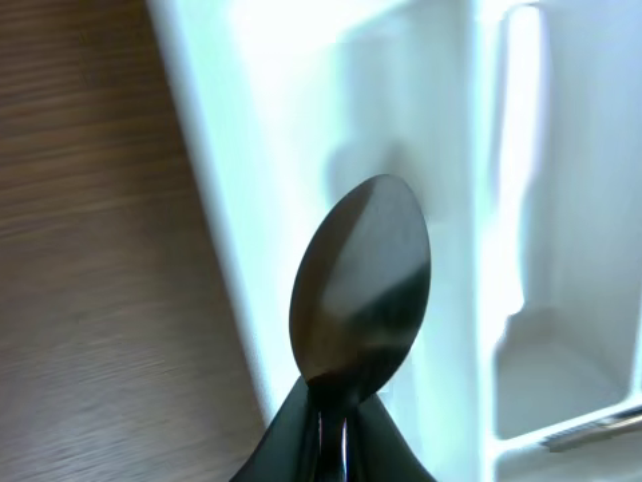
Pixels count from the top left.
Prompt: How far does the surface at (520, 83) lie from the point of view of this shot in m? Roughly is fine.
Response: 0.19

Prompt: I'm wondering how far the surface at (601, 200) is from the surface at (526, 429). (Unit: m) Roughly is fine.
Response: 0.12

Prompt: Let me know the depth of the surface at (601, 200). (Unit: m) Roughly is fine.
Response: 0.19

